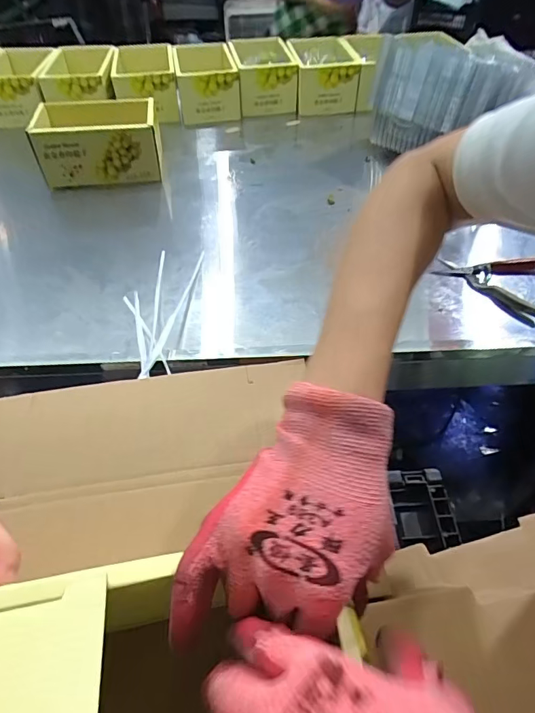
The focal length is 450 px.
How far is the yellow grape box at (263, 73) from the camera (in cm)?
110.6
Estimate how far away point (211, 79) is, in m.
1.038
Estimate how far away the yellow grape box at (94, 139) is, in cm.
91.5
